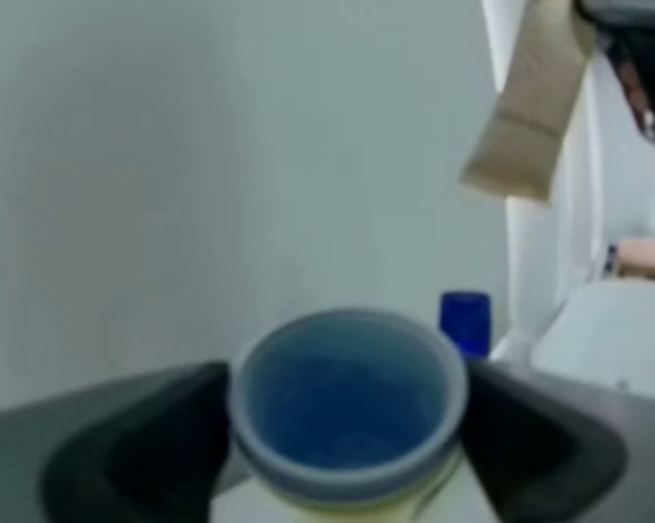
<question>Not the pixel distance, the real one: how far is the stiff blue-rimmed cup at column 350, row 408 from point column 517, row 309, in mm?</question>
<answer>1327 millimetres</answer>
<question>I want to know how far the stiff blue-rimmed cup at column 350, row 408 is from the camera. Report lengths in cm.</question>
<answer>10.4 centimetres</answer>
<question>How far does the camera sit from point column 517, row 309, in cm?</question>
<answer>117.1 centimetres</answer>
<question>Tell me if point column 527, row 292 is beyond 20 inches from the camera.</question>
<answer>Yep</answer>
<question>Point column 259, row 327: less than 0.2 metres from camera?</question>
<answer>Nope</answer>
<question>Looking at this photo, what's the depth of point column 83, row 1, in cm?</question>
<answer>19.5 centimetres</answer>
